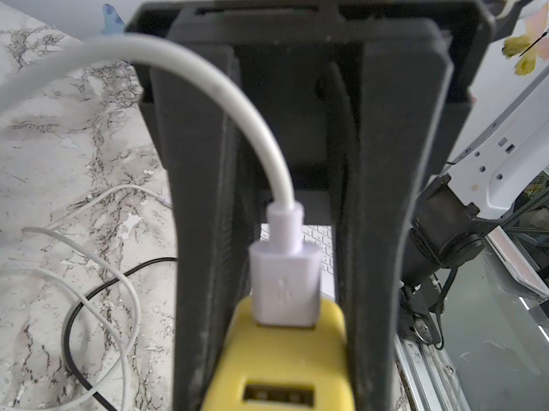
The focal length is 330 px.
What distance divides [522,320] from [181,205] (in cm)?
75.4

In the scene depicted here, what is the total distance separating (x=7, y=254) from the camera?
0.236m

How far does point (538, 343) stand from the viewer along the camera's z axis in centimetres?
58.0

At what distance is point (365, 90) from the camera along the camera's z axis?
65mm

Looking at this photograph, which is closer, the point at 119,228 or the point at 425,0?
the point at 425,0

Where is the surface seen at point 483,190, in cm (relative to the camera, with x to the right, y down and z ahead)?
(21.8, -1.4, 35.0)

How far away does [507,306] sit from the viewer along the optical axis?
0.613 m

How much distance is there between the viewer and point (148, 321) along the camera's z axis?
0.255m

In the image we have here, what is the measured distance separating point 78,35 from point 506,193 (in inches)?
25.23

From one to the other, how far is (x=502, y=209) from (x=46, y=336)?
1.414 ft

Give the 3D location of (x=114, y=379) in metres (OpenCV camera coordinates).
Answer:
(-0.110, 0.113, 0.216)

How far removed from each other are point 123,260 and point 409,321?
345 millimetres

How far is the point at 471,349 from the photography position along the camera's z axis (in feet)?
1.512

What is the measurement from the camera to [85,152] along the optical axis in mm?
340

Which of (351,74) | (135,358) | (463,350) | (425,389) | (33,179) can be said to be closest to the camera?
(351,74)

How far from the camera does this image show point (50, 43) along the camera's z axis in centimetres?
43.7

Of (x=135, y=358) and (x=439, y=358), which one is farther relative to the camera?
(x=439, y=358)

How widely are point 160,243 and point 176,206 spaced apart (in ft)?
0.877

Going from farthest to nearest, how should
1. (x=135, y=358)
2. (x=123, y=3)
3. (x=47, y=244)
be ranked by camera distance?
(x=123, y=3) > (x=47, y=244) > (x=135, y=358)

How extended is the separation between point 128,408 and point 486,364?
0.474 metres

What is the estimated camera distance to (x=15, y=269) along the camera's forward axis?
228 mm

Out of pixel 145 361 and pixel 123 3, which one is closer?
pixel 145 361

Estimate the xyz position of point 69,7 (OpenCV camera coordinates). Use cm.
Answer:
(-31.8, -28.7, 52.1)
